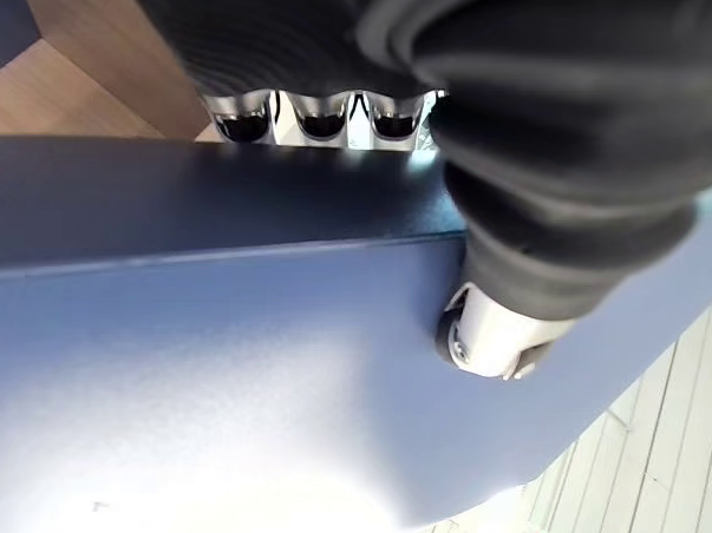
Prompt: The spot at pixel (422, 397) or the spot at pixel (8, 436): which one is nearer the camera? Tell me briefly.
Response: That would be the spot at pixel (8, 436).

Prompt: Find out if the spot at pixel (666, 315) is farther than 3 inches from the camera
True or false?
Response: True.

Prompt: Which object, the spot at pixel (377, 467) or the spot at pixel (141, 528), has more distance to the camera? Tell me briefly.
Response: The spot at pixel (377, 467) is deeper.

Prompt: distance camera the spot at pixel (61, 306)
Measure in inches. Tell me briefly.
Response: Close to 2.6 inches.

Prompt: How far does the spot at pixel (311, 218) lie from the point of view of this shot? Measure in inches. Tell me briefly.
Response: The camera is 3.2 inches from the spot at pixel (311, 218).

